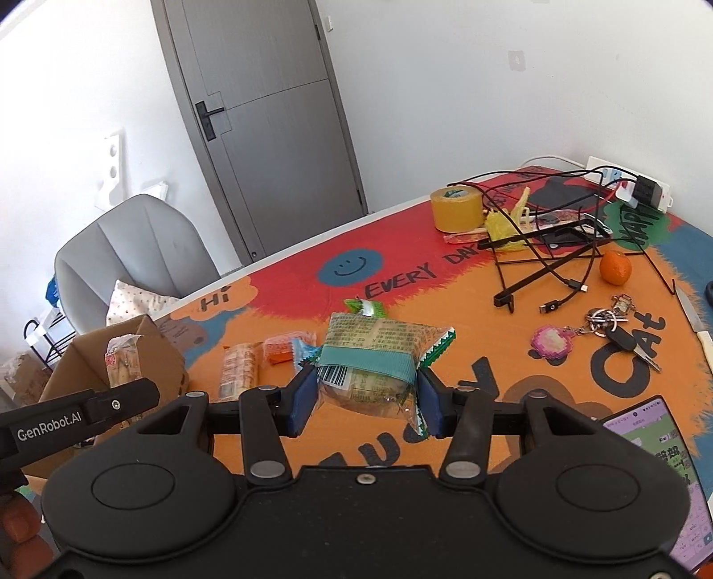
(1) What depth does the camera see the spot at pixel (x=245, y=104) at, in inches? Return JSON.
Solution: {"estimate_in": 60.1}
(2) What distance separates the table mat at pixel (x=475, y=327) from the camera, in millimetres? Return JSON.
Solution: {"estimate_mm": 331}
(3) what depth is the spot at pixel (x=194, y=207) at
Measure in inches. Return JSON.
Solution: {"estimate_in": 66.6}
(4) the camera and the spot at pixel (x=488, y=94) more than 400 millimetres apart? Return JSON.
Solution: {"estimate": true}
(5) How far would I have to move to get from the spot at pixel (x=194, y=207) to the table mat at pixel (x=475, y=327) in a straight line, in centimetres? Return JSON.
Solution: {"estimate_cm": 183.1}
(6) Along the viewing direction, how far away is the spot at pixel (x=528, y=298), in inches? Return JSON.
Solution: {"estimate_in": 13.6}
